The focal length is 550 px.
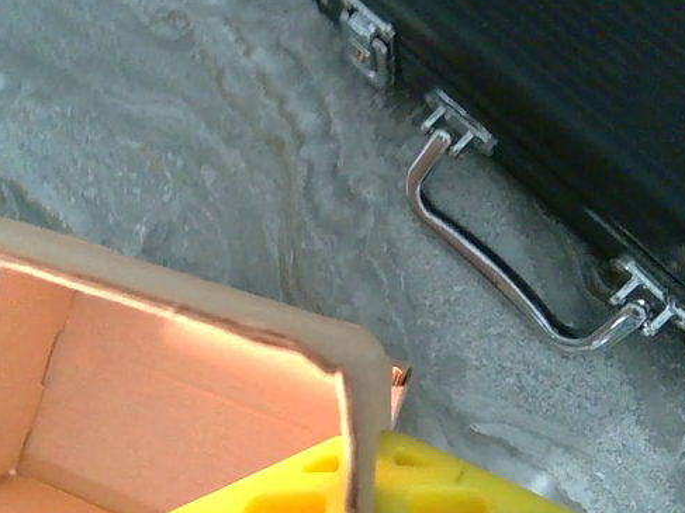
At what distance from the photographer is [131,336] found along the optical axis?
0.22m

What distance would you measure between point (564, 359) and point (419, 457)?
157 millimetres

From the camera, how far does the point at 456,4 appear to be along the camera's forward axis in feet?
0.61

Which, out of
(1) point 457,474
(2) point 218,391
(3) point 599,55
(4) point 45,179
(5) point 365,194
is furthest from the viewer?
(4) point 45,179

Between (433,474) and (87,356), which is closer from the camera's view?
(433,474)

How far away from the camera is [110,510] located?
219 millimetres

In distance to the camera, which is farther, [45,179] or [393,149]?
[45,179]

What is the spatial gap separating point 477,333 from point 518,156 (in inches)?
2.90

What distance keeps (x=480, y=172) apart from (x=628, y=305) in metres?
0.08

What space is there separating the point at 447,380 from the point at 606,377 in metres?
0.06

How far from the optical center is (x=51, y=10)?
0.28 m

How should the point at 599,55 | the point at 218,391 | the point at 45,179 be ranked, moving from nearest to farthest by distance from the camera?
the point at 599,55
the point at 218,391
the point at 45,179

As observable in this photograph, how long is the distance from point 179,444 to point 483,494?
0.568 feet

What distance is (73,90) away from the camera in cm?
27.3

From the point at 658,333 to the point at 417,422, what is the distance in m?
0.10

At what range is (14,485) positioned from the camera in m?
0.22

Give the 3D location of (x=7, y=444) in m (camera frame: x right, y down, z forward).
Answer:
(-0.133, 0.075, 0.220)

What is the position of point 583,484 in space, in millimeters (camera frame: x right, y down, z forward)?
(93, 88, 208)

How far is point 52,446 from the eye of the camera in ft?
0.74

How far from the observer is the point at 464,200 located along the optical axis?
0.771ft

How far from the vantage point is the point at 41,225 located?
261mm

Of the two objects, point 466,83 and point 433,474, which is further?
point 466,83

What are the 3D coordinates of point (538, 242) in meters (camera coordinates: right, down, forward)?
(0.082, -0.006, 0.228)
